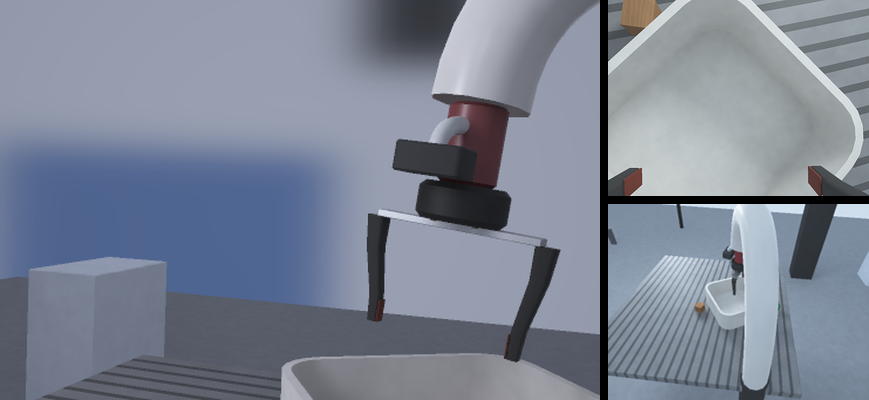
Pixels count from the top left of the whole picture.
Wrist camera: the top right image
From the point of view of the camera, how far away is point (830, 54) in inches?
10.41

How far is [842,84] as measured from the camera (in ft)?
0.867

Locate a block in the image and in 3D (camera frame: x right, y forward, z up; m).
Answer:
(638, 15), at (-0.108, 0.207, 0.090)

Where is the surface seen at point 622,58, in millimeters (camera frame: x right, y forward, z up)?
(-95, 157, 32)

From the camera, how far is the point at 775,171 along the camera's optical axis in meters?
0.245

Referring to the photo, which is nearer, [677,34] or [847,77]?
[677,34]

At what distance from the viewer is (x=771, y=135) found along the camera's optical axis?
0.808ft

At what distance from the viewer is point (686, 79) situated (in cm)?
23.8

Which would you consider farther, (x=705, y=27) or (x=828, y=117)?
(x=705, y=27)

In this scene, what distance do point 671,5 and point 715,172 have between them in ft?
0.614

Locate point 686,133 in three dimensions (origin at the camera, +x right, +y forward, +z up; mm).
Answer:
(-64, 234, -44)

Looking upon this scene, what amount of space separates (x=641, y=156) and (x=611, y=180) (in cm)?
13.1

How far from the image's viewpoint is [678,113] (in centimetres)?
23.5

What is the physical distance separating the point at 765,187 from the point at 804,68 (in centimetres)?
15.6

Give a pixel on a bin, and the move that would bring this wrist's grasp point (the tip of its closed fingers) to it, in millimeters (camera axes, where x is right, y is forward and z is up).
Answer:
(725,107), offset (-8, 116, 39)

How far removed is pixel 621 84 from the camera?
0.184 metres

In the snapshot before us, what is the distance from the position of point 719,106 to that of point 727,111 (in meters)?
0.012

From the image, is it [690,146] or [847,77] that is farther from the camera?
[847,77]

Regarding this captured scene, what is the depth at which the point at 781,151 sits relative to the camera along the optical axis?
9.72 inches
